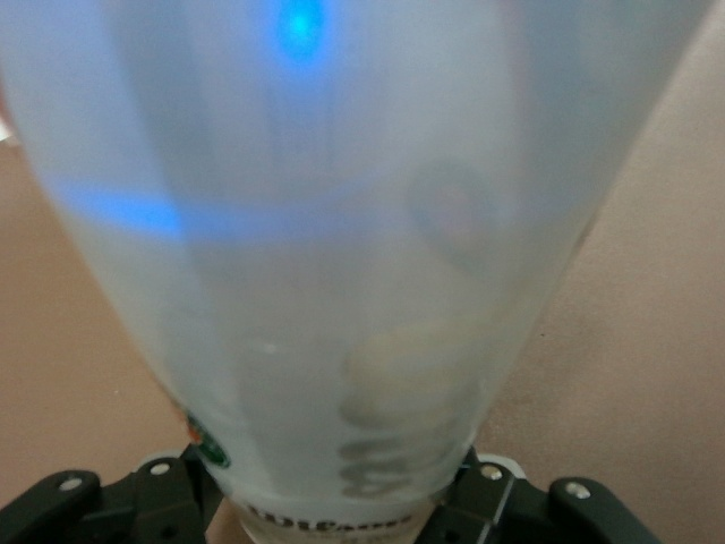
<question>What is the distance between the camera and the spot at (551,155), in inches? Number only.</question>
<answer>8.1</answer>
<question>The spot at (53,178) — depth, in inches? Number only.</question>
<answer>6.0</answer>
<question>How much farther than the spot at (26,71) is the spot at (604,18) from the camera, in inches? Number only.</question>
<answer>3.4</answer>
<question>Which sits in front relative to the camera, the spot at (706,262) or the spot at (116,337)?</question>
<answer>spot at (116,337)</answer>
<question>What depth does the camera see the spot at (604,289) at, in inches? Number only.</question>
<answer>9.6</answer>
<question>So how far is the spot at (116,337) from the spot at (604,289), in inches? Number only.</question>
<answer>10.3</answer>
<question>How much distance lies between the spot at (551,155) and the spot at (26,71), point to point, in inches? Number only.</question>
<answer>8.2</answer>
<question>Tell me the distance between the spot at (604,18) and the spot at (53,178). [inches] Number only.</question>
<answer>10.5</answer>
